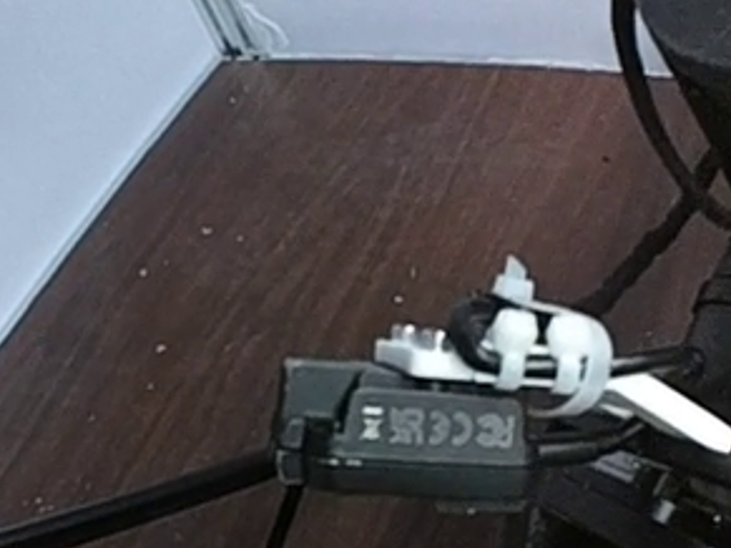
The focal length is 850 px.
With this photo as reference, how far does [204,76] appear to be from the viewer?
2.708 ft

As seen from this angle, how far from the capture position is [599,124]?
0.595 metres

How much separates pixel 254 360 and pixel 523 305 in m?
0.402

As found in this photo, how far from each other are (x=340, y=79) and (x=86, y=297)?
29.1cm

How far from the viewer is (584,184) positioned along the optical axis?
1.841 feet

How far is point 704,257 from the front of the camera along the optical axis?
1.608ft

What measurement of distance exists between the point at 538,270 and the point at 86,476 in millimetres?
322

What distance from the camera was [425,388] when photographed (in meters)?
0.165

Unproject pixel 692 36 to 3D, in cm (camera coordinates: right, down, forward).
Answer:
(5.9, -4.3, 14.2)

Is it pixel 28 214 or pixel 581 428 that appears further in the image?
pixel 28 214

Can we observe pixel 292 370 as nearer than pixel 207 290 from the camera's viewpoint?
Yes

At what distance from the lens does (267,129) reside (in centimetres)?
71.9

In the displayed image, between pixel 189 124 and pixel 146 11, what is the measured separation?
12.2 centimetres

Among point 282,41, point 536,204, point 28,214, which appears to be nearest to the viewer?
point 536,204

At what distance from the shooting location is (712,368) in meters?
0.187

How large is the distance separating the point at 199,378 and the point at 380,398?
41.0 cm

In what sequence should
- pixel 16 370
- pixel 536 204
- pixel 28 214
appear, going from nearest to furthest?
pixel 536 204 → pixel 16 370 → pixel 28 214

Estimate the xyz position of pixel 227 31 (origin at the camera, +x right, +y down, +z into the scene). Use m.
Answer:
(-0.141, -0.254, 0.852)

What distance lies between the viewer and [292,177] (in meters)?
0.663

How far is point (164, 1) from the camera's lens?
2.575 feet

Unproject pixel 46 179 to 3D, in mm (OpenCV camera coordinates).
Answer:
(-276, -85, 696)

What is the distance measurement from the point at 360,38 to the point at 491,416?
706 mm

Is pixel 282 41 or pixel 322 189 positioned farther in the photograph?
pixel 282 41
